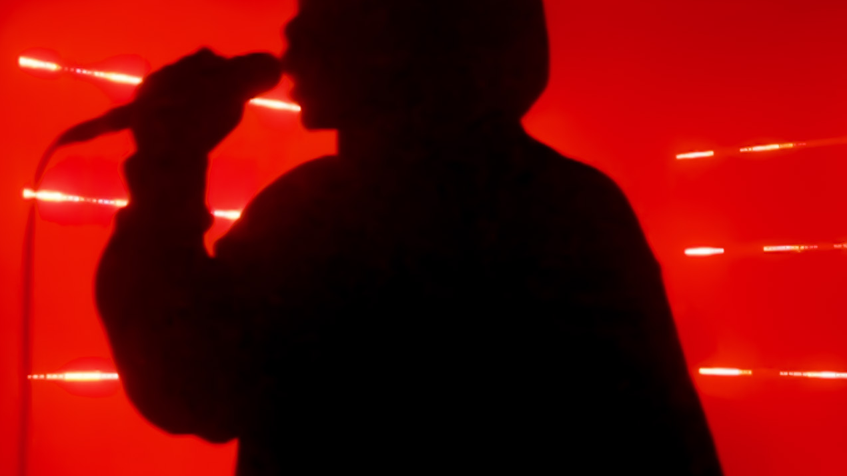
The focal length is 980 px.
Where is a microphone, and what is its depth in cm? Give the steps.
Position in the image: (120, 118)
Endpoints: (35, 169), (278, 67)
Apparent size = sqrt((278 - 35)^2 + (169 - 67)^2) = 264 px
Real size: about 25.0 cm
Distance from the camera = focal length * real size / apparent size = 980 * 25.0 / 264 = 92.8 cm
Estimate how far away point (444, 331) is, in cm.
91.8
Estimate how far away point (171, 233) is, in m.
0.870
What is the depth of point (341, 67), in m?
0.949
